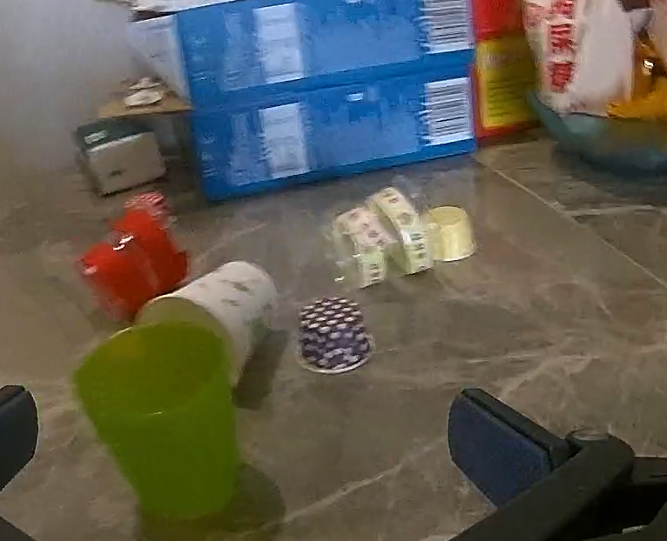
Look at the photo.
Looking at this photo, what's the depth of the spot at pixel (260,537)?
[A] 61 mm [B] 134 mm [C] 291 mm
C
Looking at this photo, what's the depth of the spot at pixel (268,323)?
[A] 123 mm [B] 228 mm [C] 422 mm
C
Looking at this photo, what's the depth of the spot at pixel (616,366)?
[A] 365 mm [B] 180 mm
A
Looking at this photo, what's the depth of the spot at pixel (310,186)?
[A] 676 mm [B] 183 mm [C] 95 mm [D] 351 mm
A
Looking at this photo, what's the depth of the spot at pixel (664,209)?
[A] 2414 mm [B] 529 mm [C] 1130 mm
B
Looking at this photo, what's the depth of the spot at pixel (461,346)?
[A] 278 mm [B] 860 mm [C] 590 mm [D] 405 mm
D
